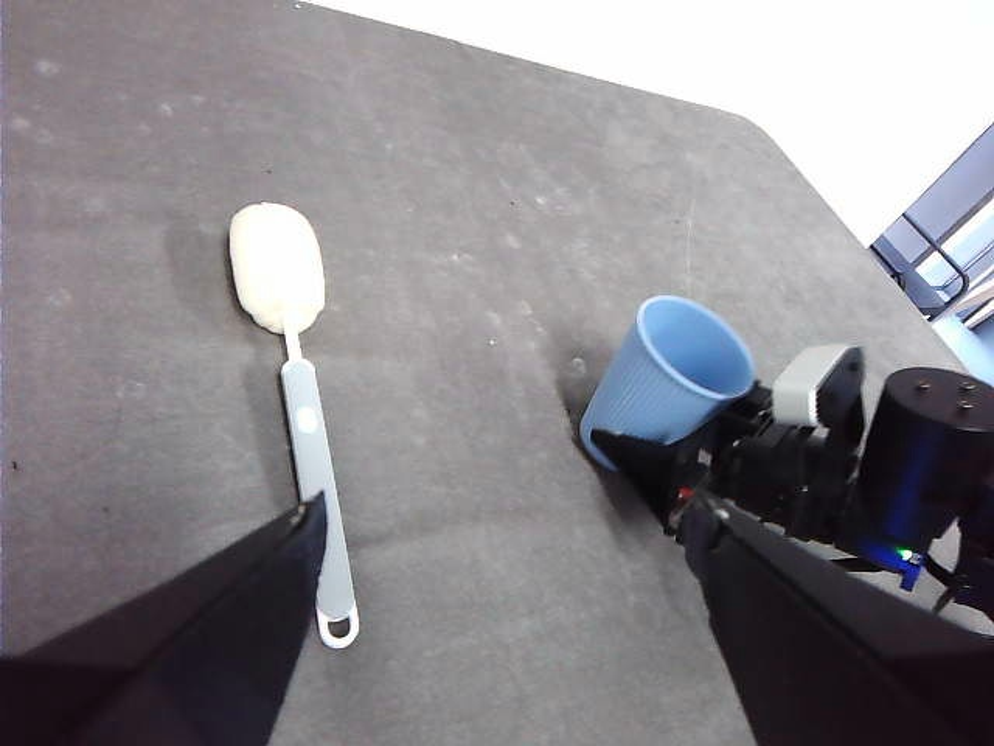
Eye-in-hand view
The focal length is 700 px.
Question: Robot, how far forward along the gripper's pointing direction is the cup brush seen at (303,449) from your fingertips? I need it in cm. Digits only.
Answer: 23

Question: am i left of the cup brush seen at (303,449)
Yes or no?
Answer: No.

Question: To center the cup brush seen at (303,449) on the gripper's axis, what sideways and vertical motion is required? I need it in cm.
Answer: 11 left; 10 down

